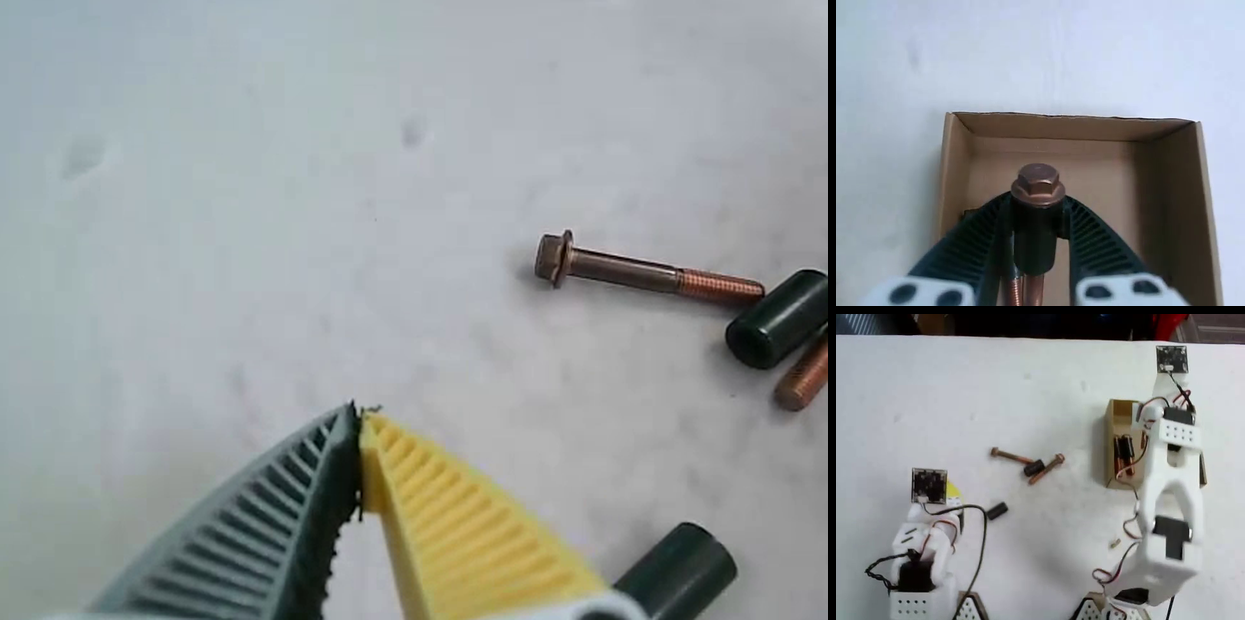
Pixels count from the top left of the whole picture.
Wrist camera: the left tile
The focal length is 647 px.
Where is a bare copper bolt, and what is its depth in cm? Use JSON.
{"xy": [644, 271], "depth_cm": 21.3}
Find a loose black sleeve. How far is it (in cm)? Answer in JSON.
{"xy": [679, 572], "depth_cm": 16.2}
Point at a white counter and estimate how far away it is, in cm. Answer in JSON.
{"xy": [228, 161], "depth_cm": 26.8}
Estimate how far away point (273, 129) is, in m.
0.275
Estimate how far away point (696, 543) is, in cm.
16.5
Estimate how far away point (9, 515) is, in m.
0.196
